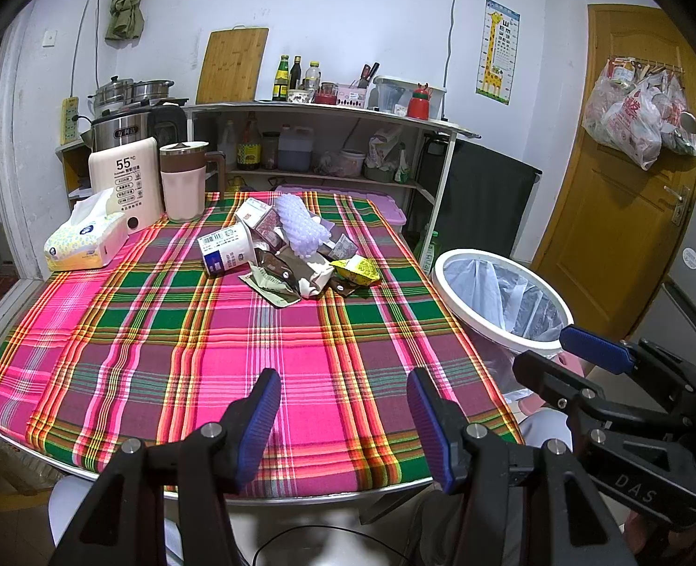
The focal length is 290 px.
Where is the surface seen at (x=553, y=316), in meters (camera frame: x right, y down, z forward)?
(0.341, 0.050, 0.386)

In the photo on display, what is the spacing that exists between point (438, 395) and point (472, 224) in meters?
1.535

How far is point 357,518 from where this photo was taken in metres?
0.485

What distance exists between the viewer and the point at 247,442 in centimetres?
7.3

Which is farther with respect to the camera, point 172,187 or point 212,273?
point 172,187

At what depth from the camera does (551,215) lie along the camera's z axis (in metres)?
1.387

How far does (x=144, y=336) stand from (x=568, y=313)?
557 mm

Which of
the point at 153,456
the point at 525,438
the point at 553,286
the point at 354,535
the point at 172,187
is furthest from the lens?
the point at 553,286

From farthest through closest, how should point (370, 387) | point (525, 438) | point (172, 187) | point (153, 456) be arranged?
1. point (172, 187)
2. point (525, 438)
3. point (370, 387)
4. point (153, 456)

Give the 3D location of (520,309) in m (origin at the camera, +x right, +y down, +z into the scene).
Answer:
(0.317, 0.045, 0.457)

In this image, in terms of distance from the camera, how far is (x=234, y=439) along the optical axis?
70 millimetres

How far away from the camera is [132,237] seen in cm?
37.7

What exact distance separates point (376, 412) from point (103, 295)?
1.097 ft

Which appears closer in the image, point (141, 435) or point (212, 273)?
point (141, 435)

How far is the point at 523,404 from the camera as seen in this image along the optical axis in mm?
772

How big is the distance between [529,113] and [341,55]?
1113 millimetres

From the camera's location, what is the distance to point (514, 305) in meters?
0.464

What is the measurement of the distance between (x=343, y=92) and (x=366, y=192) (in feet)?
1.656

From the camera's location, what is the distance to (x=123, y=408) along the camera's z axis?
0.158 m

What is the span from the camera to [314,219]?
320 mm

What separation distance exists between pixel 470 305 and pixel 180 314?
460 millimetres

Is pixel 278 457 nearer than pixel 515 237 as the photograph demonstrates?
Yes

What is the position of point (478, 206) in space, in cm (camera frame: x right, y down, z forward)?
(69.5, -41.4, 138.9)
